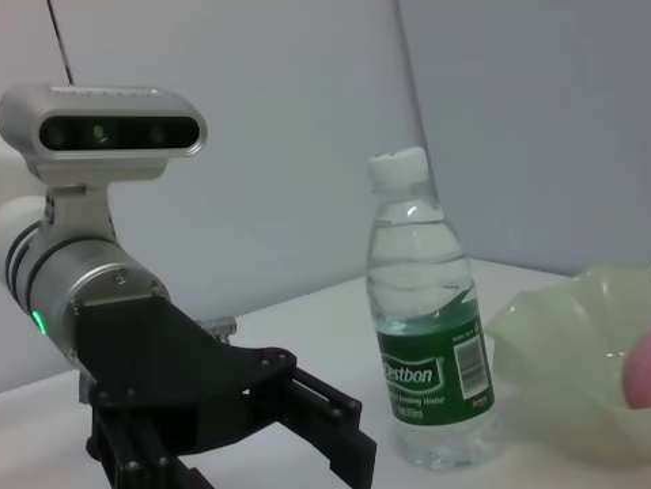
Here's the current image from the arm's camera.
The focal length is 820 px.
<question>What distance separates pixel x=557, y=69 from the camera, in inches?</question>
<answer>~28.3 in.</answer>
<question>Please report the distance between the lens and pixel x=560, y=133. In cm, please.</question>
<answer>~73.5 cm.</answer>
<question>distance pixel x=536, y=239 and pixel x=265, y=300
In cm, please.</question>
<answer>~29.3 cm.</answer>
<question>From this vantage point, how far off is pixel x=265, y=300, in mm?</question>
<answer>~901 mm.</answer>
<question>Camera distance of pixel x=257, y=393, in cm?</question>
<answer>~33.5 cm.</answer>
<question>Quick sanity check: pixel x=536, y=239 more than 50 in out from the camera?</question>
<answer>No.</answer>
